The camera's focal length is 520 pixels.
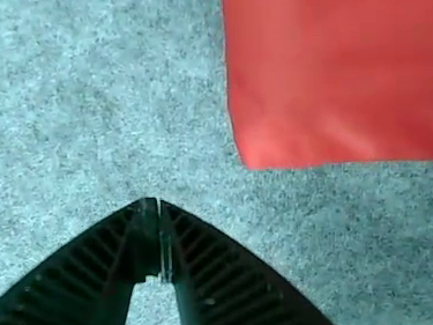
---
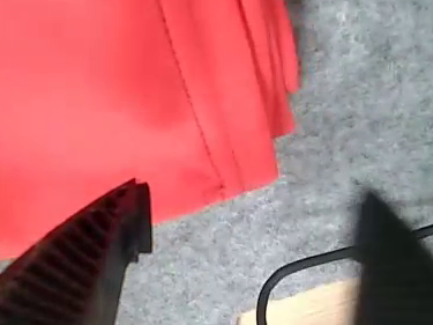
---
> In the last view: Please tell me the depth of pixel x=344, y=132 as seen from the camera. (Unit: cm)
~17.9 cm
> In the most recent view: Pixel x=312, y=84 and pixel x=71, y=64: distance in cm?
~7.5 cm
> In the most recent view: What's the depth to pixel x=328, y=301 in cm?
~23.2 cm
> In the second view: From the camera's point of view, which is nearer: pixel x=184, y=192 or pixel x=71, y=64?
pixel x=71, y=64
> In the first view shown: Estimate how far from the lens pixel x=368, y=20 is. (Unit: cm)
~16.5 cm
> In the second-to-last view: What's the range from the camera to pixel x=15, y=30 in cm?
~17.5 cm
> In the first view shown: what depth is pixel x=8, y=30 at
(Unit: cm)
~17.5 cm
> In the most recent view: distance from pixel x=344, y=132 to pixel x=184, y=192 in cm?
~5.9 cm
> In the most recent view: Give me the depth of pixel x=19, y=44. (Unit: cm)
~14.9 cm
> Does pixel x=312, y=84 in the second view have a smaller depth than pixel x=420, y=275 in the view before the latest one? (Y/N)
Y
